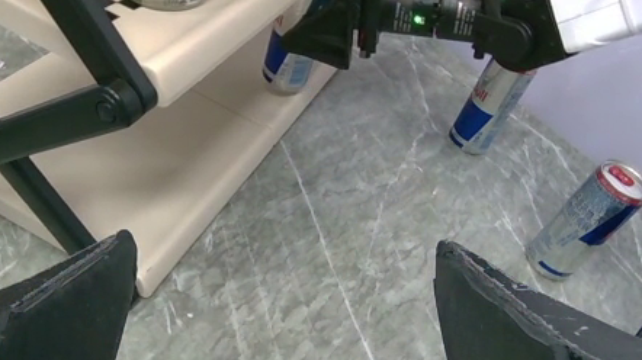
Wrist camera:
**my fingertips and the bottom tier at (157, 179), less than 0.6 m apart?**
Yes.

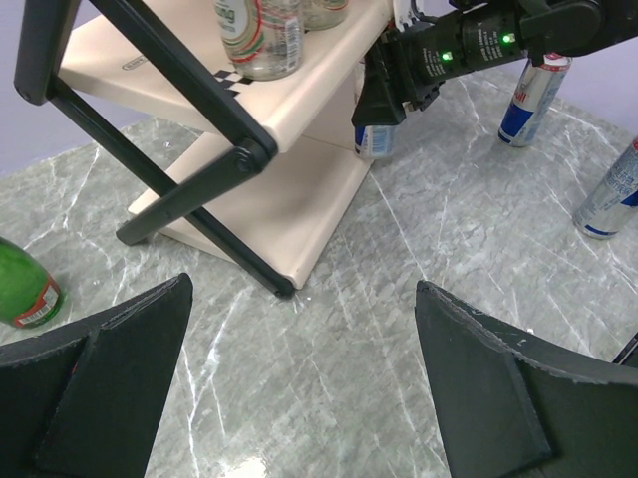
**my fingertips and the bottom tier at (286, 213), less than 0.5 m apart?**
Yes.

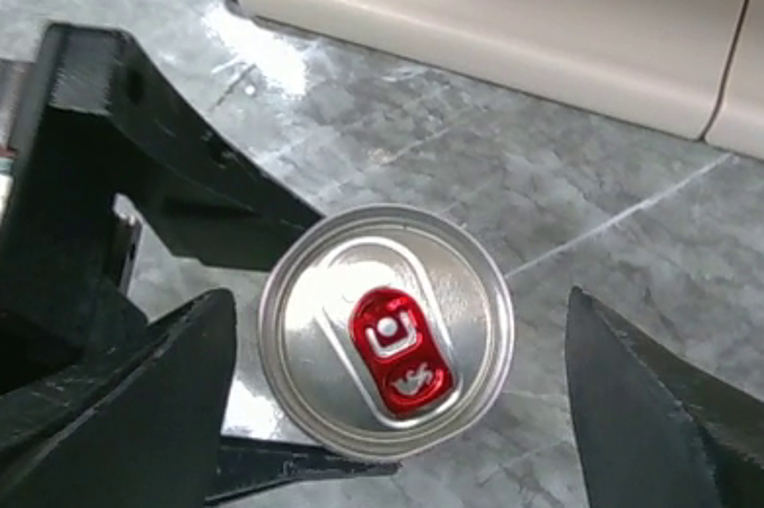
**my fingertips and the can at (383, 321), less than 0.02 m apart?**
Yes.

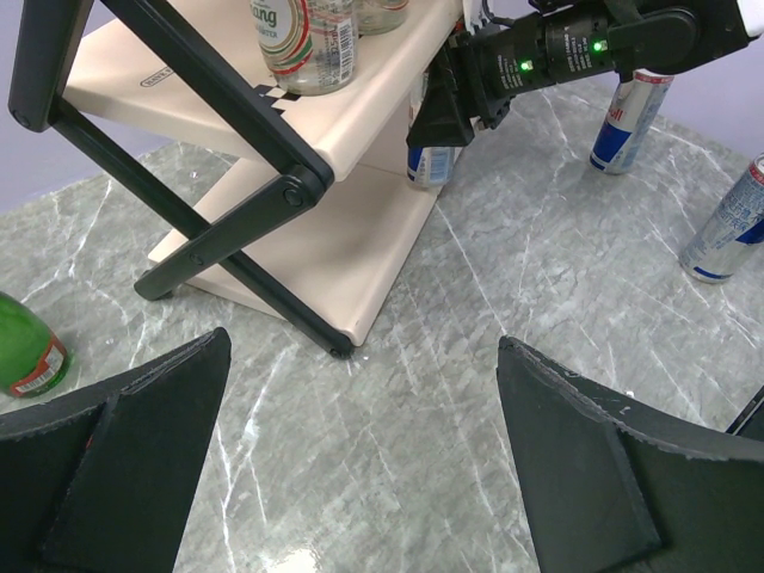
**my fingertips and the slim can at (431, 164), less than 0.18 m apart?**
No.

